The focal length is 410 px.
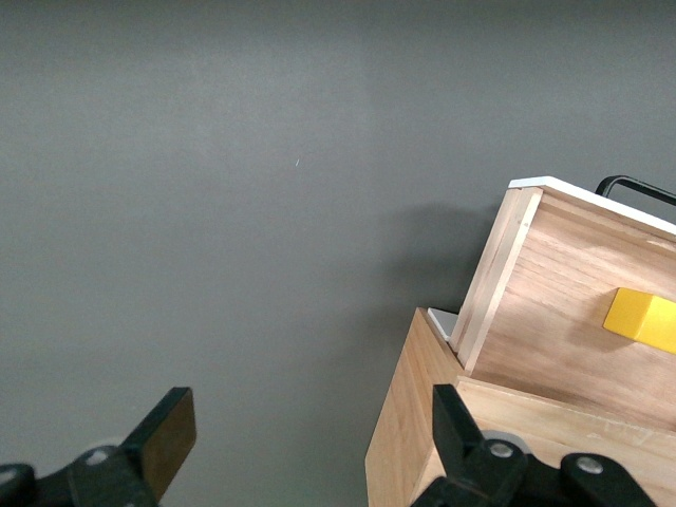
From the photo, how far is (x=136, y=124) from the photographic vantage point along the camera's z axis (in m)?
0.523

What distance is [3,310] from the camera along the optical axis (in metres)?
0.575

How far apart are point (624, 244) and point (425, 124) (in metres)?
0.266

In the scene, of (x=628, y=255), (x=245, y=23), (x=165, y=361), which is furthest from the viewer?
(x=165, y=361)

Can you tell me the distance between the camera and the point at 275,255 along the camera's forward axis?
0.559m

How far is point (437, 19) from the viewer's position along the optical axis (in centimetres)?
49.7

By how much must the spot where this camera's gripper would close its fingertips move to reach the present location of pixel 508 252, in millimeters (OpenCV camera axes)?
(168, -67, 221)

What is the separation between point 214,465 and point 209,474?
19 millimetres

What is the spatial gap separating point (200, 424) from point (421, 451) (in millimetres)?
366

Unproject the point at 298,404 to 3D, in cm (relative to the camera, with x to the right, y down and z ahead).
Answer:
(-6.4, 21.7, 60.8)

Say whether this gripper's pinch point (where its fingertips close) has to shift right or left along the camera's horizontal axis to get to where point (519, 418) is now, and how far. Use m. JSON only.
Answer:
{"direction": "right", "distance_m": 0.174}

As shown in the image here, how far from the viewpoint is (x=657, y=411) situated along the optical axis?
47.7cm

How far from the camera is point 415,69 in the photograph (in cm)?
50.9

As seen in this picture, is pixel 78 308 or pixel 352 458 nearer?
pixel 78 308

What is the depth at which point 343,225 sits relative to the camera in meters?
0.551

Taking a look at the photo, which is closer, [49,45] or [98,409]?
[49,45]

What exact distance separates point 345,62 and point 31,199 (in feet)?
1.486

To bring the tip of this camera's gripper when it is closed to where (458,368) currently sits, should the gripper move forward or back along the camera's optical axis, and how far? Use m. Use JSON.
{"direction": "forward", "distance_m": 0.230}

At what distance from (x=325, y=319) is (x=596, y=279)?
0.336 m

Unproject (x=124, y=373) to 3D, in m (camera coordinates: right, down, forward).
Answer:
(-0.319, 0.169, 0.597)

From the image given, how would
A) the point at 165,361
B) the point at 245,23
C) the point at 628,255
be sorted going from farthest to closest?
the point at 165,361
the point at 245,23
the point at 628,255

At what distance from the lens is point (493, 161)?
20.98 inches

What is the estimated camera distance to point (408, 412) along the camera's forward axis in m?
0.484

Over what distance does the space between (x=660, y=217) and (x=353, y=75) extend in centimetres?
45.3

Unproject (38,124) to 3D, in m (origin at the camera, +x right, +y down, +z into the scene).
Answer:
(-0.390, -0.173, 0.523)

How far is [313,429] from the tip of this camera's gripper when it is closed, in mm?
494

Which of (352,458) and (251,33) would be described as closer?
(251,33)
